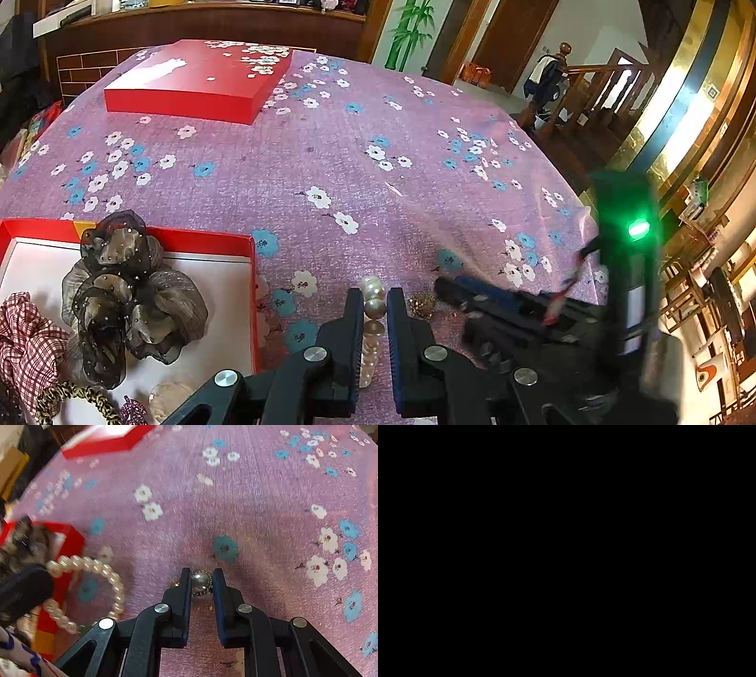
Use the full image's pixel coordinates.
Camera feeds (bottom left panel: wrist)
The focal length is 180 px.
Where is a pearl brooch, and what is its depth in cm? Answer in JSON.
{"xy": [202, 583], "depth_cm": 12.6}
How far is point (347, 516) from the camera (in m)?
0.150
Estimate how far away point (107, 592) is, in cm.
14.0
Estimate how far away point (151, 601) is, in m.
0.132
